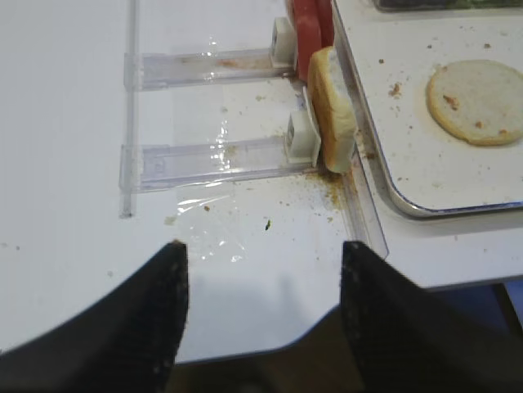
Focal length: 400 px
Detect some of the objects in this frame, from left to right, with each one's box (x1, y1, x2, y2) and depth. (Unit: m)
1. red object: [293, 0, 322, 82]; 0.310 m
2. bread slice: [307, 47, 357, 173]; 0.255 m
3. red object: [315, 0, 334, 47]; 0.306 m
4. metal tray: [338, 2, 523, 217]; 0.324 m
5. bread slice: [427, 60, 523, 146]; 0.353 m

